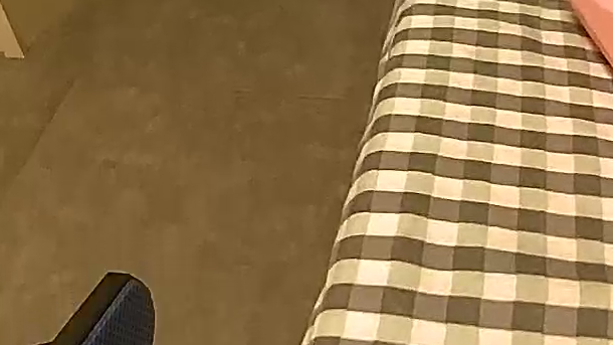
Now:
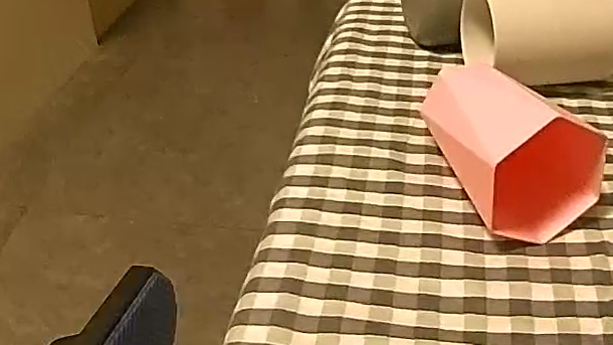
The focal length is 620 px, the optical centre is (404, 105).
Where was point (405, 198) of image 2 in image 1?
[547, 88]
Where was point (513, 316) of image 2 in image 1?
out of view
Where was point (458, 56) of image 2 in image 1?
out of view
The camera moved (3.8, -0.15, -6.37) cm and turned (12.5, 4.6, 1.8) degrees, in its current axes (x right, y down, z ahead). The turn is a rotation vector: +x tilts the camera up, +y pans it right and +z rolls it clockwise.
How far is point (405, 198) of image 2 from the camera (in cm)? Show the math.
Match in image 1: (547, 88)
Lens distortion: small
Without the rotation = (547, 88) rotated by (-12.5, -4.6, -1.8) degrees = (499, 220)
Parallax in x = 499 - 405 = 94 px
Pixels from centre = 499 - 404 = 95 px
Depth = (focal length * move right - pixels from centre * move ahead) / parallax = (620 * 3.8 - 95 * (-6.37)) / 94 = (2356 - (-605.15)) / 94 = 2961.15 / 94 = 31.5 cm
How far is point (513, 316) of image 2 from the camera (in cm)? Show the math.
Match in image 1: out of view, so can't triangulate
Estimated depth: about 24.6 cm
